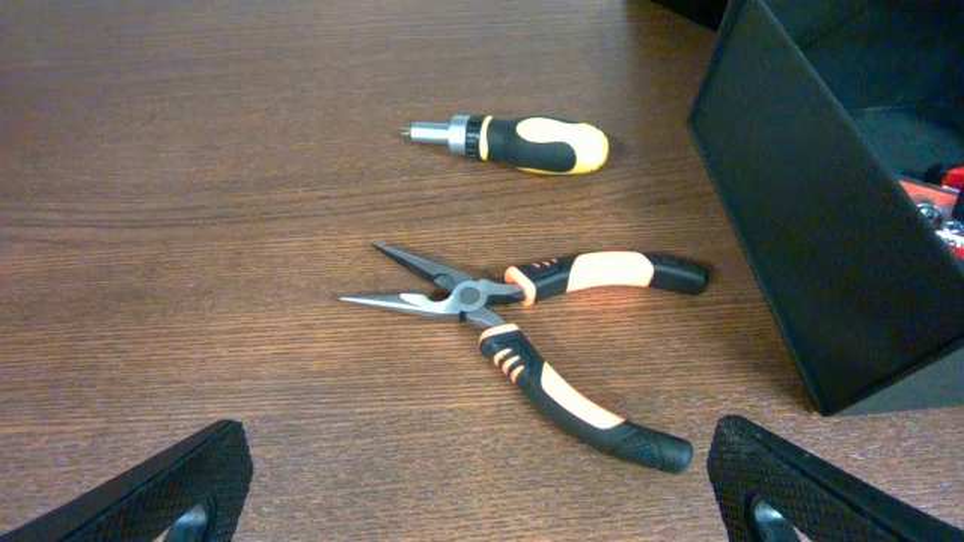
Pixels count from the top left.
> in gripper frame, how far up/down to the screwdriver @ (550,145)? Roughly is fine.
20 mm up.
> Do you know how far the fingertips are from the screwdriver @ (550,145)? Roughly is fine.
188 mm.
